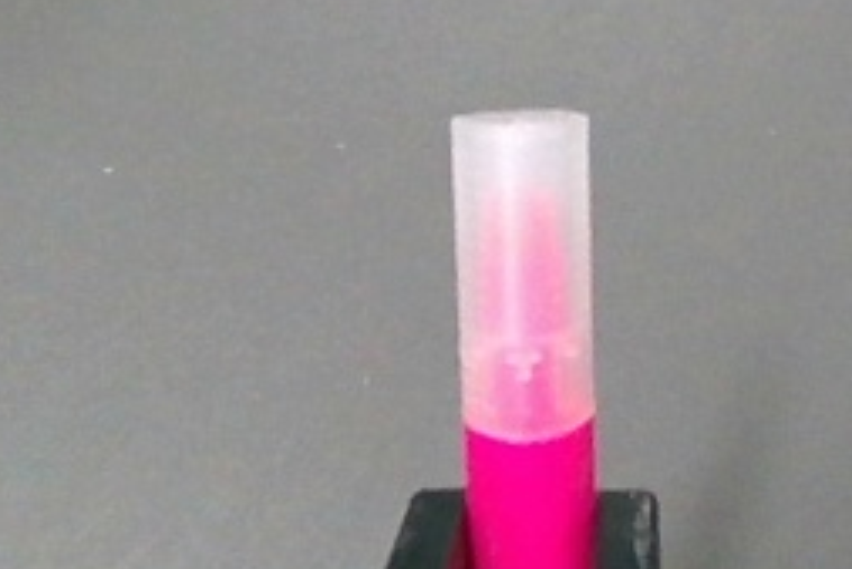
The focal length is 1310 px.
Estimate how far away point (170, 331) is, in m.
0.357
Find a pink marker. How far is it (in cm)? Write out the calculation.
Pixel: (523, 156)
Edges: (469, 521), (590, 518)
Span in pixels = sqrt((590 - 469)**2 + (521 - 518)**2) = 121 px
True span ~ 1.4 cm
Distance = focal length * true span / span in pixels = 1310 * 1.4 / 121 = 15.2 cm
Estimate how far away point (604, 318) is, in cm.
38.1
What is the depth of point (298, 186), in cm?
38.4
